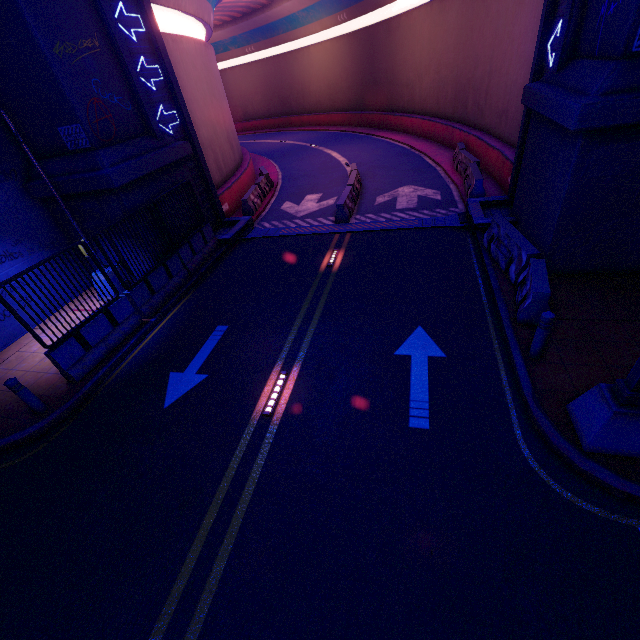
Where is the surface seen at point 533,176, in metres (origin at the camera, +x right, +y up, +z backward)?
(6.21, 4.17, -9.30)

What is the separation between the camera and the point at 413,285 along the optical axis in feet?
31.3

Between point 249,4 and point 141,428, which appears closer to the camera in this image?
point 141,428

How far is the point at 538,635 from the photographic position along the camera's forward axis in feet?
12.0

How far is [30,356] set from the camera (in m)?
9.60

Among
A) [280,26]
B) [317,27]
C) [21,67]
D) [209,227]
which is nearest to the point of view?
[21,67]

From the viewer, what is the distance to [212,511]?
5.36 metres

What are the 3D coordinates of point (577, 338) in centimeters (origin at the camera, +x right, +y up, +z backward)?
(540, -39, -671)

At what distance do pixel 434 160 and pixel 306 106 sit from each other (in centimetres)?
2818

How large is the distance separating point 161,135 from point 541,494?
15.1 m

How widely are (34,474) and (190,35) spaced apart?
67.0 ft

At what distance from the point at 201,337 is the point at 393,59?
29.5 m

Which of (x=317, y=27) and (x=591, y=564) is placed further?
(x=317, y=27)

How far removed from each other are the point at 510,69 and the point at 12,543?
21611 millimetres

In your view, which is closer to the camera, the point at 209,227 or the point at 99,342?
the point at 99,342

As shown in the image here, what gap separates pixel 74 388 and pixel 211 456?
4654 mm

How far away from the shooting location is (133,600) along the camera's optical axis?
4.57 metres

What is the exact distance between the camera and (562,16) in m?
8.50

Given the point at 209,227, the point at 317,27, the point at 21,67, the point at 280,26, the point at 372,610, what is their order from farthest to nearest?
the point at 280,26
the point at 317,27
the point at 209,227
the point at 21,67
the point at 372,610

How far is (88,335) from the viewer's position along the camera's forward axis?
856 centimetres

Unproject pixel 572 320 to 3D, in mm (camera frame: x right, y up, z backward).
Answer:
(5628, -11, -7133)

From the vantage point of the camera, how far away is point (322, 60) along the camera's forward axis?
3475cm

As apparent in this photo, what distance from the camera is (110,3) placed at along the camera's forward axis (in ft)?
33.4
